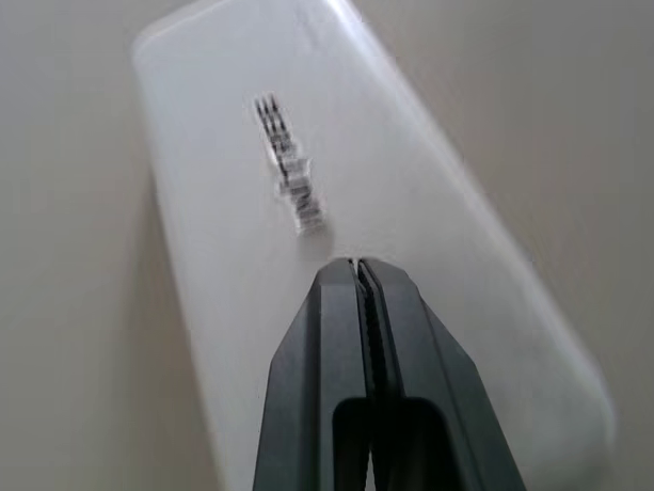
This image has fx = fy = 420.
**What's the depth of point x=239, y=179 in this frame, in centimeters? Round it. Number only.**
12

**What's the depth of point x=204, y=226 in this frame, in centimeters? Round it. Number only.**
12

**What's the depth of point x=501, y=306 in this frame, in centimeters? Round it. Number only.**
9

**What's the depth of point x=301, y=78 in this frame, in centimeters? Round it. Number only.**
12

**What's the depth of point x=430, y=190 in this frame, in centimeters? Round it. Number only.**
11

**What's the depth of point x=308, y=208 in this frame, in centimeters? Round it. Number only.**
11

